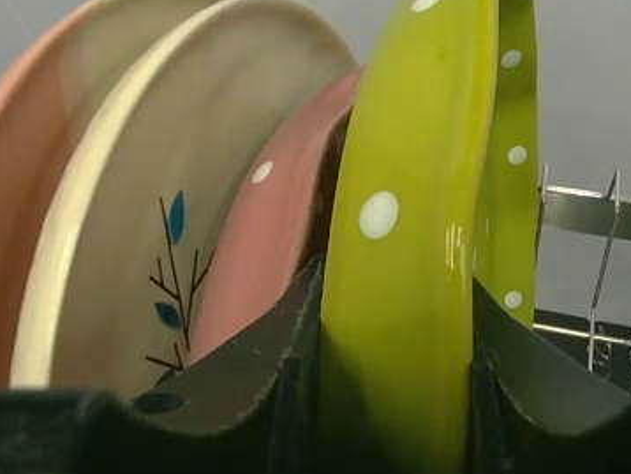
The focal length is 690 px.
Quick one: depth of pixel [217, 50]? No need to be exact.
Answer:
0.18 meters
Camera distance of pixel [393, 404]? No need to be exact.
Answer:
0.10 meters
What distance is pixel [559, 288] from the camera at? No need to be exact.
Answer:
0.65 meters
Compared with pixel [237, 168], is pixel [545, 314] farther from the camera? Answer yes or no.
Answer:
yes
